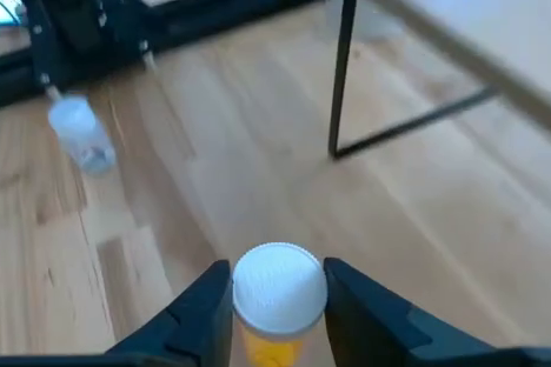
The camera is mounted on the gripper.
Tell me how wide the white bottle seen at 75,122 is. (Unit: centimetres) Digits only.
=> 3.5
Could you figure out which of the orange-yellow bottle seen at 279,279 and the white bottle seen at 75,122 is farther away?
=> white bottle
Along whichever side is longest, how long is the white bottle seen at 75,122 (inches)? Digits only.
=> 2.7
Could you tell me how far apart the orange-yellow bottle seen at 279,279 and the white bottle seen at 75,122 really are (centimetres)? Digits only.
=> 25.8
